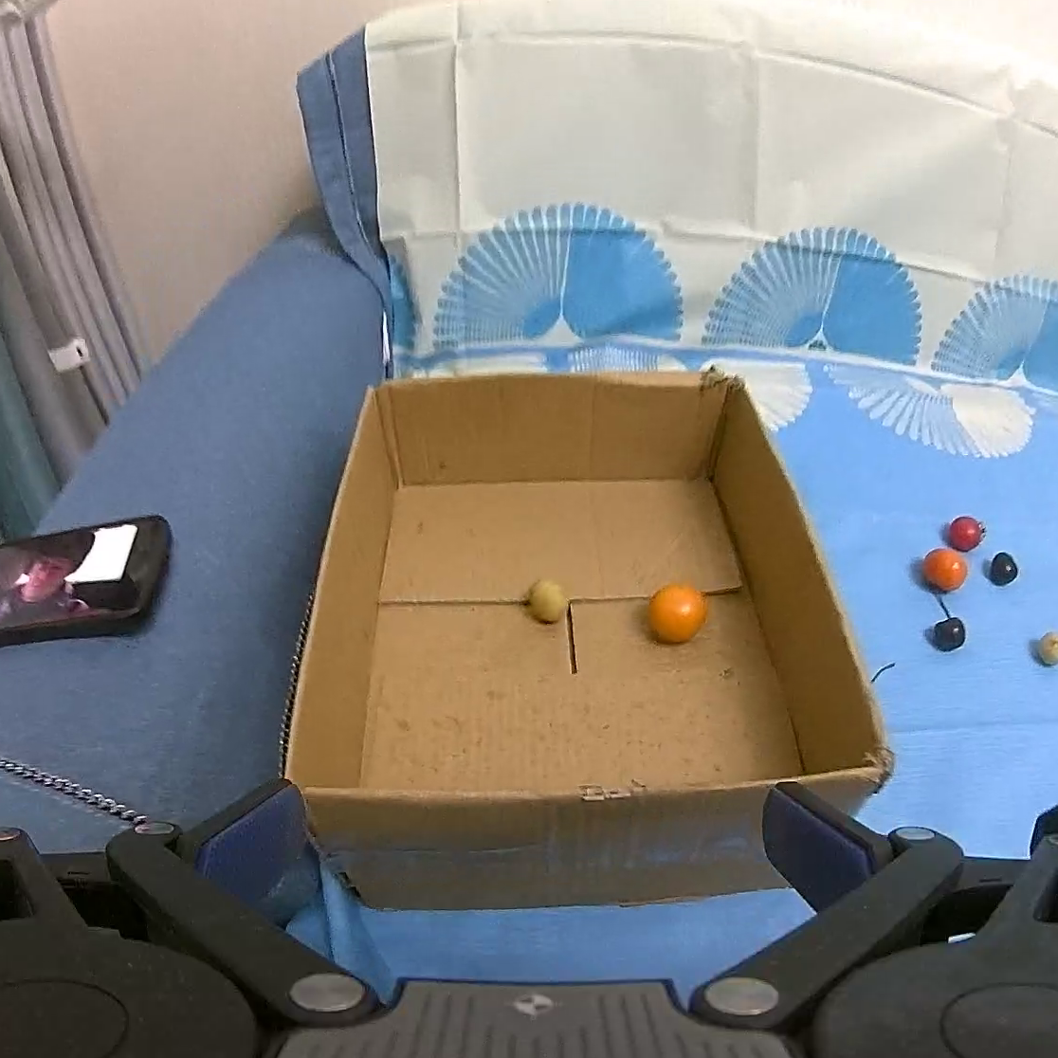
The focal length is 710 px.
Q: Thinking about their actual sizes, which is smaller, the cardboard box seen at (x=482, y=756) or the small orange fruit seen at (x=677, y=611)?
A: the small orange fruit
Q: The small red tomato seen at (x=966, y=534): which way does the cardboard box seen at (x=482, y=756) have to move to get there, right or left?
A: right
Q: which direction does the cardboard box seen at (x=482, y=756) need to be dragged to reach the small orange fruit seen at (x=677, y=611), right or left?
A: right
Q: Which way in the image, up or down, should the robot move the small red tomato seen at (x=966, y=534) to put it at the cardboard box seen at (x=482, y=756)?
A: down
